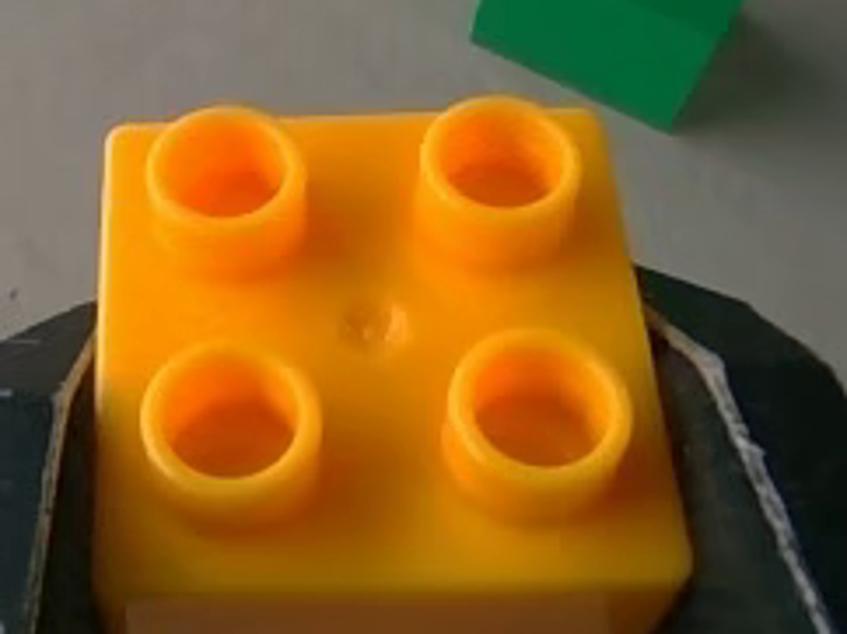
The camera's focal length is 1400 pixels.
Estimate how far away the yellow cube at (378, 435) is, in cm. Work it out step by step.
True size ≈ 3.2 cm
Opposite edges: (101, 446), (664, 425)
Size in the image = √((664 − 101)² + (446 − 425)²) = 563 px
Distance from the camera = focal length × true size / size in the image = 1400 × 3.2 / 563 = 8.0 cm
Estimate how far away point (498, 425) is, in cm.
8.0
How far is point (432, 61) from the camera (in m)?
0.189
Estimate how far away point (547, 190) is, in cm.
8.9
